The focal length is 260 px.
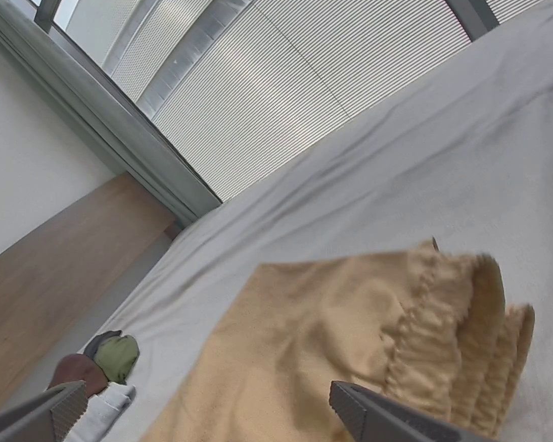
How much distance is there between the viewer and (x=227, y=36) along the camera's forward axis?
3.248 feet

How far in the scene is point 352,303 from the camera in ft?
0.504

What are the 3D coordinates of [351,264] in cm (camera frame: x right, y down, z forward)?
(5.6, 3.1, 19.5)

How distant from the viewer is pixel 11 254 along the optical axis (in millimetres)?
632

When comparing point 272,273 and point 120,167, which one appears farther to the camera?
point 120,167

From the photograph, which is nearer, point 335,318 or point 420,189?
point 335,318

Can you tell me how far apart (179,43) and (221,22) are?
0.220m

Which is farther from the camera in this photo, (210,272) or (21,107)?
(21,107)

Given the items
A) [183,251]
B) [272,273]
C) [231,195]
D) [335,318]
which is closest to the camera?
[335,318]

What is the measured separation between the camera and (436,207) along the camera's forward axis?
252mm

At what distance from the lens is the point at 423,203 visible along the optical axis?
0.271 meters

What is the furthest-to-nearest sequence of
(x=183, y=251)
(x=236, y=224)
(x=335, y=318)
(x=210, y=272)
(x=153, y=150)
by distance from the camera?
1. (x=153, y=150)
2. (x=183, y=251)
3. (x=236, y=224)
4. (x=210, y=272)
5. (x=335, y=318)

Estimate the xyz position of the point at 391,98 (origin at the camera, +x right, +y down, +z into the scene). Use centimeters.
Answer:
(37.4, -38.4, 79.7)

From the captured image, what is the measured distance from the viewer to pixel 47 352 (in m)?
0.584

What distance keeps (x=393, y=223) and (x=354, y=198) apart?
0.381ft

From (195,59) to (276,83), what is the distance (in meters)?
0.383

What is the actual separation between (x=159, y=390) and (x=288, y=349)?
222 millimetres

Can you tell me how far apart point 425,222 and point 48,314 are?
1063mm

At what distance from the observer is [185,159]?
4.247ft

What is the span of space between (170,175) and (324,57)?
2.827ft

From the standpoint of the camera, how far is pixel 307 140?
3.736 feet

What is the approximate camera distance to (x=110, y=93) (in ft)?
3.644

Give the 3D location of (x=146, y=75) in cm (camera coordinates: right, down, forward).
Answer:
(-60.0, -75.3, 112.1)
